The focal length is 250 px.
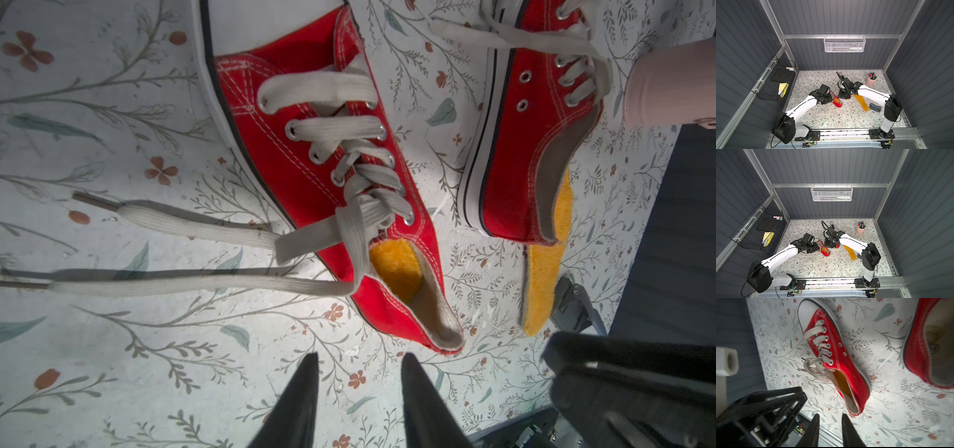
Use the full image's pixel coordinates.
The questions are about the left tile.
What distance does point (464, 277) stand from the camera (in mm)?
269

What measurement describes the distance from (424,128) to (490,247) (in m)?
0.152

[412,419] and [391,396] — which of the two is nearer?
[412,419]

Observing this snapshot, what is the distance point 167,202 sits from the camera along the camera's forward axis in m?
0.141

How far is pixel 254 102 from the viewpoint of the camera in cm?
12.2

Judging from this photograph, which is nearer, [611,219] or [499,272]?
[499,272]

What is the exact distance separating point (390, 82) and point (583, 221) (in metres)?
0.366

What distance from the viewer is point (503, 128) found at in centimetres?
20.5

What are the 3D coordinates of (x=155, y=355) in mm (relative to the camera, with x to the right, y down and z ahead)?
(-124, 75, 153)

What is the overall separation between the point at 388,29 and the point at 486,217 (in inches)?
6.18

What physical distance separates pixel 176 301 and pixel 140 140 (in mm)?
88

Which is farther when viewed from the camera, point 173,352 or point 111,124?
point 173,352

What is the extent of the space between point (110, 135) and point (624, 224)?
0.656 m

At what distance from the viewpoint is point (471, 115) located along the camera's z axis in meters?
0.227

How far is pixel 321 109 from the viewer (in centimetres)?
12.1

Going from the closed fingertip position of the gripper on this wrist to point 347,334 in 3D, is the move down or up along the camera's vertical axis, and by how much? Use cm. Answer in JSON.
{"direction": "down", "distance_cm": 3.8}

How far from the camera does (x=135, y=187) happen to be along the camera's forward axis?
0.133 m

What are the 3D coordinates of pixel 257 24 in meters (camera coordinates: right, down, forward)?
(-0.057, -0.106, 0.142)

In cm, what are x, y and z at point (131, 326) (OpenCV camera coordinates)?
(-13.1, 5.5, 14.5)

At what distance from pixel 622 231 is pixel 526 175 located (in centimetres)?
41.2

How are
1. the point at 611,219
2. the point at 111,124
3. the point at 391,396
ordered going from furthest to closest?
the point at 611,219 > the point at 391,396 > the point at 111,124

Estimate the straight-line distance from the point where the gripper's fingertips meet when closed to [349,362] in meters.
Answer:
0.143

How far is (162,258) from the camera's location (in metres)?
0.145

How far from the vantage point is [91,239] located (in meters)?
0.129

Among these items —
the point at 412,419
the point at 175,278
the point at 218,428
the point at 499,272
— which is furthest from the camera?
the point at 499,272

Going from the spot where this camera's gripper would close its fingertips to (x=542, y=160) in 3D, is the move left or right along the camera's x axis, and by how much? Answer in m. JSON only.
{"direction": "right", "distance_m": 0.135}

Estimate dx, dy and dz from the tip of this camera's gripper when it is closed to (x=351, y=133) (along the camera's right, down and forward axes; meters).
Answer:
(-0.003, -0.091, 0.025)
